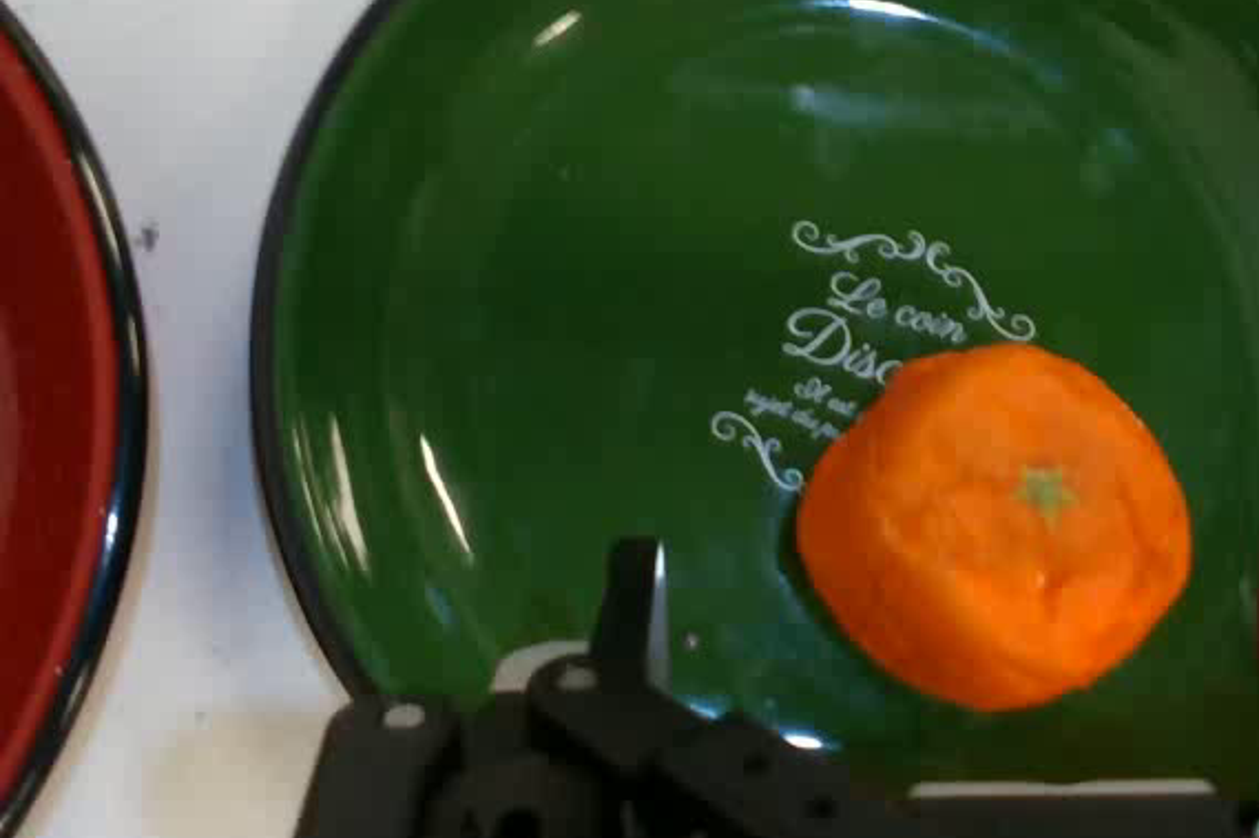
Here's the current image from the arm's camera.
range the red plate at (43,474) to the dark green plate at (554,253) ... 99 mm.
